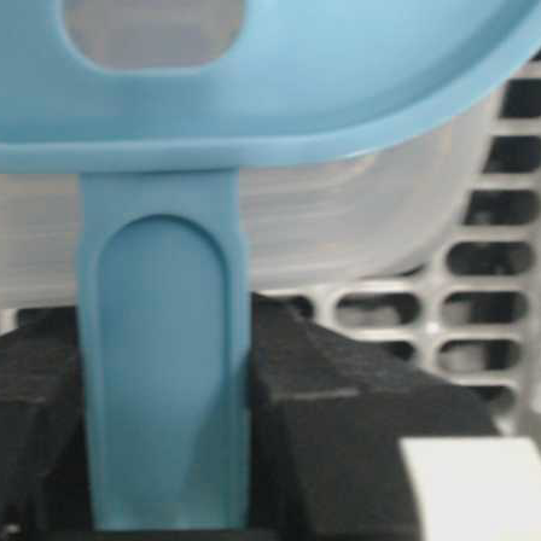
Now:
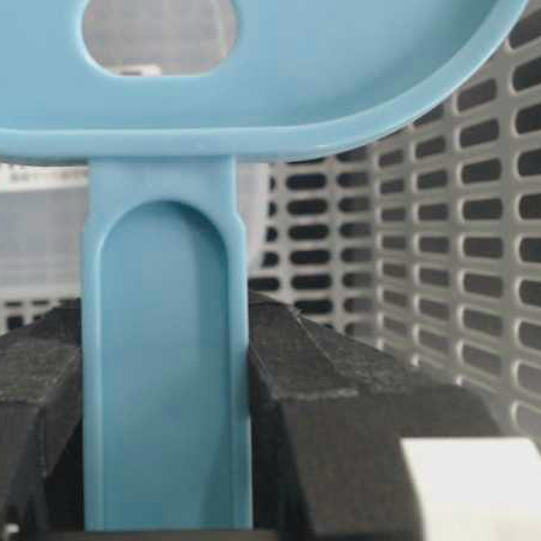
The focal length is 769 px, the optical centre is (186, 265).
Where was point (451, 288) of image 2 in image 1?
out of view
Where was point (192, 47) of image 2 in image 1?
out of view
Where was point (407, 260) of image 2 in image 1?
out of view
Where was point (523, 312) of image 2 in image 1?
out of view
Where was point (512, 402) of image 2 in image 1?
out of view
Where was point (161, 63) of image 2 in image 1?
out of view
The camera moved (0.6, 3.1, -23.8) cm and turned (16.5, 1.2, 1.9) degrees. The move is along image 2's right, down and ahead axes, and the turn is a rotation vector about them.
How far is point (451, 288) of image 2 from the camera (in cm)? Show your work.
Match in image 1: out of view, so can't triangulate
Depth ≈ 35.0 cm
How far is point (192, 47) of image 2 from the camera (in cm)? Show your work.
Match in image 1: out of view, so can't triangulate
Depth ≈ 35.5 cm
